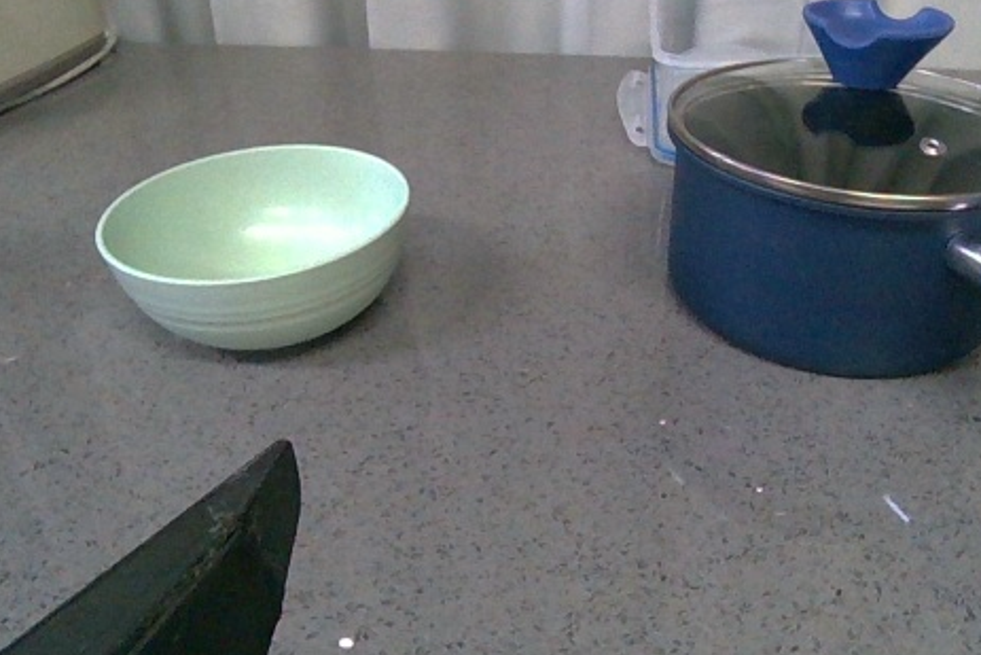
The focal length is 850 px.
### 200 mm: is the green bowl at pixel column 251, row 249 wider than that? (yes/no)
No

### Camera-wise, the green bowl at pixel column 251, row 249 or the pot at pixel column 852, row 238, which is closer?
pot

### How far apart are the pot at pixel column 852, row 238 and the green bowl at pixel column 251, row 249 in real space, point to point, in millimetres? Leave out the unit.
297

